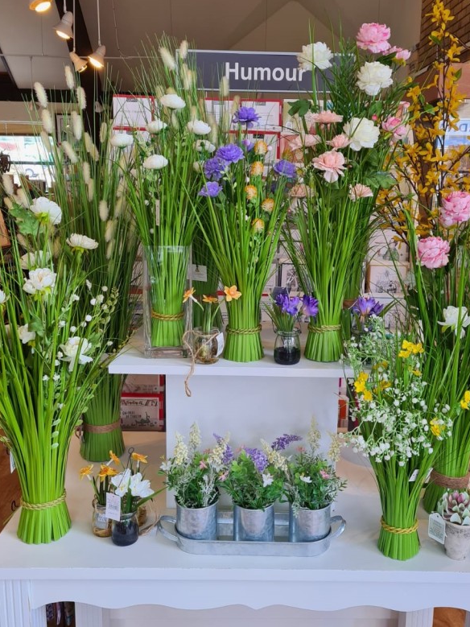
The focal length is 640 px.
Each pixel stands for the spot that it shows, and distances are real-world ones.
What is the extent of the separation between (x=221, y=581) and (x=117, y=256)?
2.84 feet

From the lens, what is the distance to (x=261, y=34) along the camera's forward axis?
810cm

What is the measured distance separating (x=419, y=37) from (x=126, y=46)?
12.9ft

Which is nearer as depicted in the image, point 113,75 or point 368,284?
point 368,284

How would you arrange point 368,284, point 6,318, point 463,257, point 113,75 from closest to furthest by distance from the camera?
point 463,257, point 6,318, point 368,284, point 113,75

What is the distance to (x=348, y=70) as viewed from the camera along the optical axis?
1.49 m

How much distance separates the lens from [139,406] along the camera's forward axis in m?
2.90

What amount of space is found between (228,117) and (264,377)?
69cm

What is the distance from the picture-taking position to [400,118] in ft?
5.02

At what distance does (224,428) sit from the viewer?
1.78m

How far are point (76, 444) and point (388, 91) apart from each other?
1.46 meters

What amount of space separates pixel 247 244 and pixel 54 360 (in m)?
0.51

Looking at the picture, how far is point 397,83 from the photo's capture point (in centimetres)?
153

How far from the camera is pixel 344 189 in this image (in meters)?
1.48

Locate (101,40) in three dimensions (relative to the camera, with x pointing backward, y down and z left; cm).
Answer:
(-849, -359, 176)

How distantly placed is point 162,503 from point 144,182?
0.85m

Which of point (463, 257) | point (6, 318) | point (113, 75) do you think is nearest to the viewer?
point (463, 257)

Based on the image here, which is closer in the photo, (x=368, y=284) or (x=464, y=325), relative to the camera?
(x=464, y=325)

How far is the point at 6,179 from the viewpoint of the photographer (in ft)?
4.68

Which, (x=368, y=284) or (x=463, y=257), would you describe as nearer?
(x=463, y=257)

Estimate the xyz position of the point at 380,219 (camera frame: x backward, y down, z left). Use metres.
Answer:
(-1.64, -0.24, -0.37)

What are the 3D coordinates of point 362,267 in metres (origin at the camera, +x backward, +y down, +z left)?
(-1.74, -0.12, -0.35)

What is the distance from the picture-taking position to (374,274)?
119 inches
